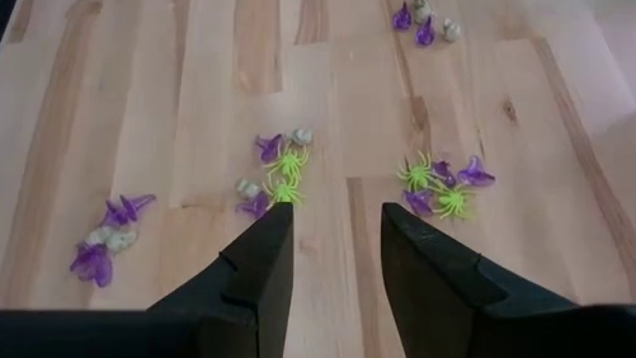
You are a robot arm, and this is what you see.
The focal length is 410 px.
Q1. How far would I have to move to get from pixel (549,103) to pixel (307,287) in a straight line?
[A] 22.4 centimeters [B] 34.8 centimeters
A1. [A]

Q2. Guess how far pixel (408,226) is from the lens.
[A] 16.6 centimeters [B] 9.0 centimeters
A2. [B]

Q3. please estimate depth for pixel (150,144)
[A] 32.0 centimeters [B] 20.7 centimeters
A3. [A]

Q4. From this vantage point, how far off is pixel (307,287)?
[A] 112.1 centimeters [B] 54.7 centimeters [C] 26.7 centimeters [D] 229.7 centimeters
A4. [C]

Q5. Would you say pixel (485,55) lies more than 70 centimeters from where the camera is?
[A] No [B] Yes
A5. [A]

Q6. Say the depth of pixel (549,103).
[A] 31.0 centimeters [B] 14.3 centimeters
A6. [A]

